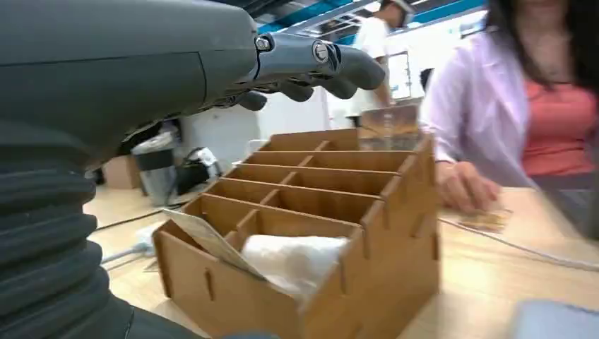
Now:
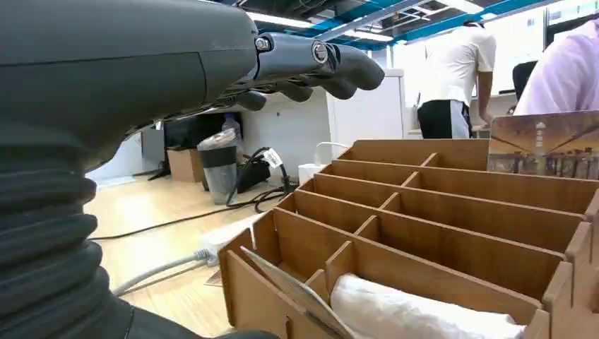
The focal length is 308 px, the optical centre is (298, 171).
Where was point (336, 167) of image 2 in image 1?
[256, 158]
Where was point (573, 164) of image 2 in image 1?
[409, 143]
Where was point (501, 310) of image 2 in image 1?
[342, 235]
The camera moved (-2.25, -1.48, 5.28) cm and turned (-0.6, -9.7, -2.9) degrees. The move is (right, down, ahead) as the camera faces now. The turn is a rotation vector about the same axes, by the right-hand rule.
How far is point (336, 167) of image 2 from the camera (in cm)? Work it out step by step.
In image 1: (256, 158)
Lens distortion: small
With the camera's turn undone = (256, 158) rotated by (0.6, 9.7, 2.9) degrees = (309, 154)
Disparity in x = 309 - 336 = -27 px
Pixels from centre = 309 - 298 = 11 px
Depth = (focal length * move right - pixels from centre * move ahead) / disparity = (308 * (-2.25) - 11 * 5.28) / (-27) = (-693 - 58.08) / (-27) = -751.08 / (-27) = 27.8 cm
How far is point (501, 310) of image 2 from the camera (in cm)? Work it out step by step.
In image 1: (342, 235)
Lens distortion: small
With the camera's turn undone = (342, 235) rotated by (0.6, 9.7, 2.9) degrees = (393, 238)
Disparity in x = 393 - 501 = -108 px
Pixels from centre = 393 - 298 = 95 px
Depth = (focal length * move right - pixels from centre * move ahead) / disparity = (308 * (-2.25) - 95 * 5.28) / (-108) = (-693 - 501.6) / (-108) = -1194.6 / (-108) = 11.1 cm
